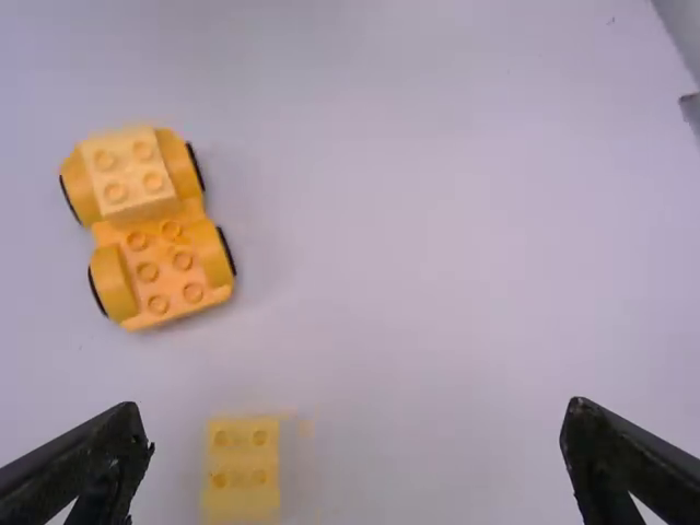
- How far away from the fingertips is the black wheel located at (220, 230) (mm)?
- 143 mm, roughly.
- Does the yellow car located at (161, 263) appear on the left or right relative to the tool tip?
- Left, judging by the image.
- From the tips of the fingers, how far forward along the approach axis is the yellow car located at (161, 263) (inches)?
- Something like 4.2 in.
